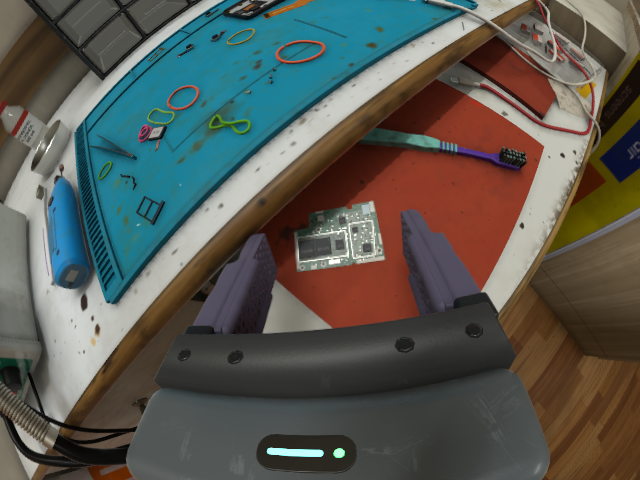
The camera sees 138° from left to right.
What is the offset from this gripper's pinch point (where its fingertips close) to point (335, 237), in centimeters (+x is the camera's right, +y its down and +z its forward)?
(0.2, -0.4, 3.3)

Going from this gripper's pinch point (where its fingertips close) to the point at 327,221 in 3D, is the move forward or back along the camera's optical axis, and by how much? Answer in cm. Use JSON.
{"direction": "forward", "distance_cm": 3.7}

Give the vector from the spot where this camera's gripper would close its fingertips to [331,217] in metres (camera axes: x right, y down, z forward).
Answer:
(-0.001, -0.018, 0.038)

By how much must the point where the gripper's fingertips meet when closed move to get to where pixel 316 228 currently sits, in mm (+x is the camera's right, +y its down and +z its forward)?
(-11, -10, 37)

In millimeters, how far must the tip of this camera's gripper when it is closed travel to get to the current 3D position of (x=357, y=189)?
60

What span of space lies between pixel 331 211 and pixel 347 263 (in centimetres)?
4.0

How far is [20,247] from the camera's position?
7.40 inches

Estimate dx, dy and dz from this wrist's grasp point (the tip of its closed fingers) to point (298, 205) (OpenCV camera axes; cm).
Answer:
(-2.5, -2.8, 4.6)

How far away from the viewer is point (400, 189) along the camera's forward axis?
18.8 cm

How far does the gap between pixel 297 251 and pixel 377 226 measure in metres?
0.059

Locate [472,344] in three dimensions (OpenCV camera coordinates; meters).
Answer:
(0.035, 0.024, 0.051)

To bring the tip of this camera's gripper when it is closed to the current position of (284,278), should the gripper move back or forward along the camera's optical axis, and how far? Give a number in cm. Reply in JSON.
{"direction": "forward", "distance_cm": 3.2}

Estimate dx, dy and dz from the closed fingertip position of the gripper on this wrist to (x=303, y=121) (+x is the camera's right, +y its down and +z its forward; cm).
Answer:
(-1.9, -7.7, 0.3)

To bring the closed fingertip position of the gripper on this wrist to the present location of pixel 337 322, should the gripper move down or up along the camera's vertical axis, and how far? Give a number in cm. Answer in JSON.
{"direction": "down", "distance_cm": 5.3}

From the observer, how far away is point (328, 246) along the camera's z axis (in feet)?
0.605

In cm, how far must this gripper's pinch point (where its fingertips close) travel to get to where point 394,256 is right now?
4.9

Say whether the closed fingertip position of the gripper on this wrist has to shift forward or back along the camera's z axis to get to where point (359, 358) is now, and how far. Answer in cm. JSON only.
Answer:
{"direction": "back", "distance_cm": 9.7}

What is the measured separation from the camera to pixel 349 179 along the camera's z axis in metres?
0.198

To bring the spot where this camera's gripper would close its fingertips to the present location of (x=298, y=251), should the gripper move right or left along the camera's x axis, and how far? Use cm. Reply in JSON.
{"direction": "left", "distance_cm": 2.4}
